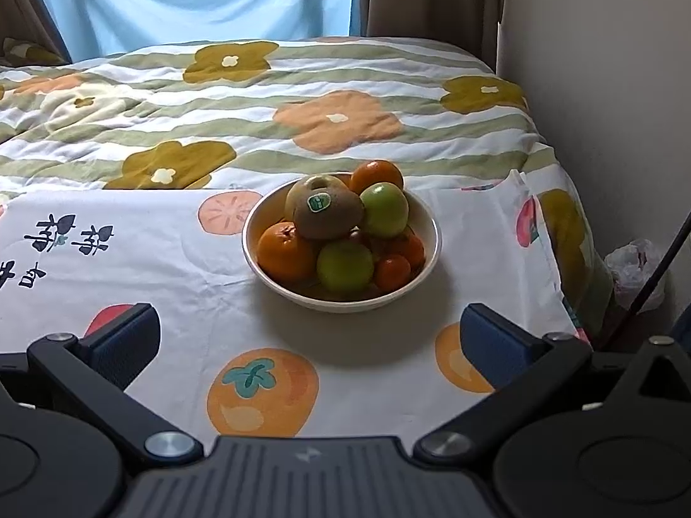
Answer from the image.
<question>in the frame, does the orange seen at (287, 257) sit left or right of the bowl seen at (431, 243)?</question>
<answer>left</answer>
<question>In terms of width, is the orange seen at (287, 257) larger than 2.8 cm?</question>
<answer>Yes</answer>
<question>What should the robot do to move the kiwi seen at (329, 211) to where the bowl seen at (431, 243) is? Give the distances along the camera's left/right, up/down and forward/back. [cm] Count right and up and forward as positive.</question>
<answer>10.4, -3.3, 4.2</answer>
